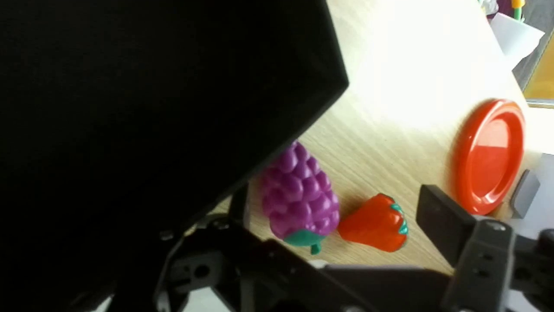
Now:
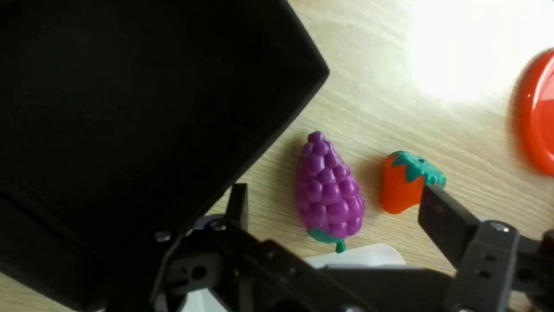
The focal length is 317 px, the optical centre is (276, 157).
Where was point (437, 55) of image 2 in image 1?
[410, 77]
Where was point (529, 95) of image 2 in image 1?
[470, 137]
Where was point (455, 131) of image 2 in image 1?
[407, 155]
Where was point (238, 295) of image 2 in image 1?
on the gripper
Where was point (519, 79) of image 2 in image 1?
[465, 119]
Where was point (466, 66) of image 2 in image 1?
[429, 95]
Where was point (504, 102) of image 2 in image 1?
[450, 137]
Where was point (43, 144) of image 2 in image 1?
out of view
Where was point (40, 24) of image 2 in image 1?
out of view
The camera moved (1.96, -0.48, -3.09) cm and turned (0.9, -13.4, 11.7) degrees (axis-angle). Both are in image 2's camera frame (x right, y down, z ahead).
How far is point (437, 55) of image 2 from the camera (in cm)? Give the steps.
In image 1: (410, 77)
Lens distortion: small
Without the rotation = (410, 77) rotated by (-0.9, 13.4, -11.7) degrees = (485, 35)
Parallax in x = 485 − 437 = 48 px
Pixels from centre = 485 − 276 = 209 px
Depth = (focal length × move right − pixels from centre × move ahead) / parallax = (317 × 1.96 − 209 × (-3.09)) / 48 = (621.32 − (-645.81)) / 48 = 1267.13 / 48 = 26.4 cm
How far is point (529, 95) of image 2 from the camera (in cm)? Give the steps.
In image 1: (470, 137)
Lens distortion: small
Without the rotation = (470, 137) rotated by (-0.9, 13.4, -11.7) degrees = (580, 83)
Parallax in x = 580 − 529 = 51 px
Pixels from centre = 580 − 276 = 304 px
Depth = (focal length × move right − pixels from centre × move ahead) / parallax = (317 × 1.96 − 304 × (-3.09)) / 51 = (621.32 − (-939.36)) / 51 = 1560.68 / 51 = 30.6 cm
